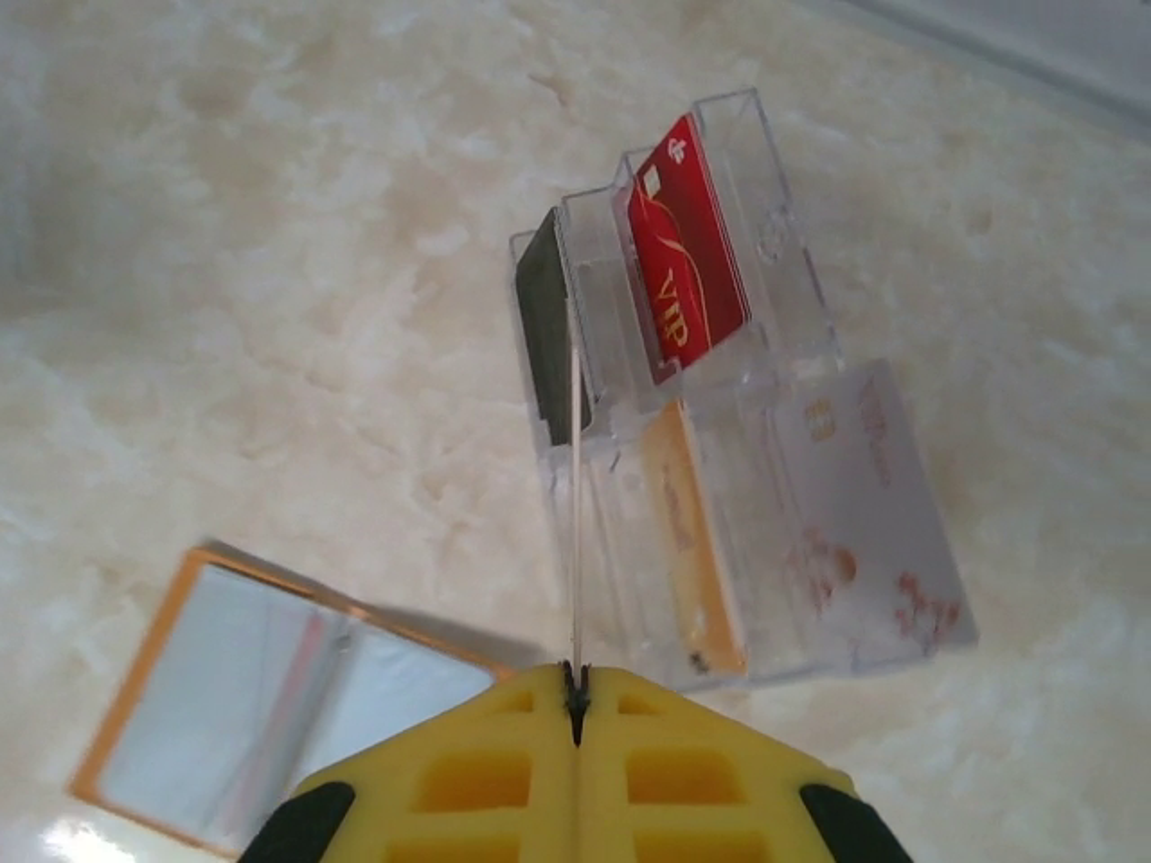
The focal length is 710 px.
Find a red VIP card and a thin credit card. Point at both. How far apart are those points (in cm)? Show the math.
Red VIP card: pixel (696, 297), depth ≈ 25.1 cm
Thin credit card: pixel (542, 286), depth ≈ 30.2 cm
Gap across the image ≈ 5.9 cm
Depth gap = 30.2 - 25.1 = 5.1 cm
Total distance = √(gap across the image² + depth gap²) = √(5.9² + 5.1²) = 7.8 cm
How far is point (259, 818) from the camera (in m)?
0.27
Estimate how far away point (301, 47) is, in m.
0.38
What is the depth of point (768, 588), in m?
0.30
